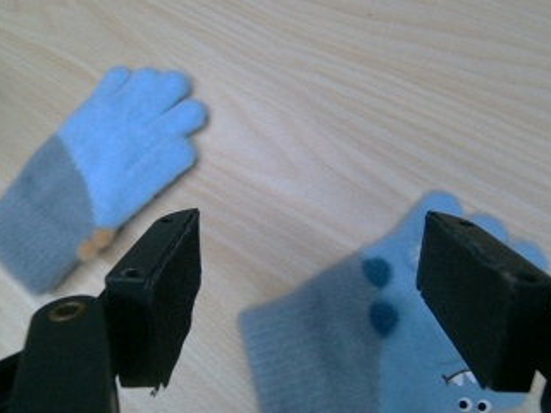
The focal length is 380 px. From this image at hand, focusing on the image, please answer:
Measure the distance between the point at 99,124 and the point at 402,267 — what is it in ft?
0.571

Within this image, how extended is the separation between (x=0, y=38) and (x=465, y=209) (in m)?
0.313

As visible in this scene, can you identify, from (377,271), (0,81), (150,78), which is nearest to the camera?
(377,271)

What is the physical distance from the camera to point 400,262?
161 mm

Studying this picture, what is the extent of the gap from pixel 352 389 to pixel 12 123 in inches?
9.53

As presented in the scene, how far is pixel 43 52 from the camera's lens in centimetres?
24.6

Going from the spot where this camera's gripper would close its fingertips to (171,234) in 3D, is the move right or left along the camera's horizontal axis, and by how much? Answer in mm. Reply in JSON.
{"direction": "left", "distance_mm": 32}

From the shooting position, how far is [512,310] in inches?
2.62

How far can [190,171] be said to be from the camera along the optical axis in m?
0.202

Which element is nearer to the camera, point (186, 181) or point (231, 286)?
point (231, 286)

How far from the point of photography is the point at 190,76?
225 mm

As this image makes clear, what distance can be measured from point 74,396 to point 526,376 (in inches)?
2.97

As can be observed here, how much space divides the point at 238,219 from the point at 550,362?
0.467ft

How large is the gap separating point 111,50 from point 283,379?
221 millimetres

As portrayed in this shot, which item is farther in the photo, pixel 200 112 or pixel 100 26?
pixel 100 26

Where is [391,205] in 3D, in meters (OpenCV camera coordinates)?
(0.056, 0.000, 0.182)

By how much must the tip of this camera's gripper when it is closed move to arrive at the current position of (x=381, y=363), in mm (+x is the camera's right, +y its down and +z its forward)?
(34, 56, 35)

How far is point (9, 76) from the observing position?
9.51 inches

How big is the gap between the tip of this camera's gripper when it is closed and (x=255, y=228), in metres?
0.076

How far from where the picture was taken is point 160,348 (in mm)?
72

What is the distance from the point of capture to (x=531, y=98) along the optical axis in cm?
19.3

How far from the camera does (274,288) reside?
0.175 meters

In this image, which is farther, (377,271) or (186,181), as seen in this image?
(186,181)

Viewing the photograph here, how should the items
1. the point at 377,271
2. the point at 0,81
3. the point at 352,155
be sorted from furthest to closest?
the point at 0,81
the point at 352,155
the point at 377,271

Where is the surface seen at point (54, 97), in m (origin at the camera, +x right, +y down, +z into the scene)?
(-0.138, -0.068, 0.231)

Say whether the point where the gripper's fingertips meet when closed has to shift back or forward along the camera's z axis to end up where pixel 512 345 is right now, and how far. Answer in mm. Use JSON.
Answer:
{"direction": "back", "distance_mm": 45}

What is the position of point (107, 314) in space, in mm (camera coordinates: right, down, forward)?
(-30, 19, 67)
